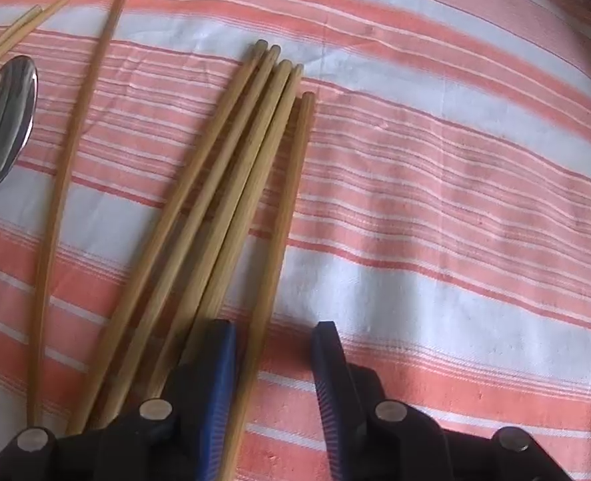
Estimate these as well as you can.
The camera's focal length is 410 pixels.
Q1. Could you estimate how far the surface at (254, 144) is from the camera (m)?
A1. Roughly 0.156 m.

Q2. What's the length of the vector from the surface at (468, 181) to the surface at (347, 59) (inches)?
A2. Roughly 3.3 in.

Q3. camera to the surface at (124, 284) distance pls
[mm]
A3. Roughly 127 mm.

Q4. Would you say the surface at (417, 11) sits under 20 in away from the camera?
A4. Yes.

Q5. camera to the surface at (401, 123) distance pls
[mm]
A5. Roughly 171 mm.

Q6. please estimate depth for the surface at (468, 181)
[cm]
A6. Roughly 16.2 cm.

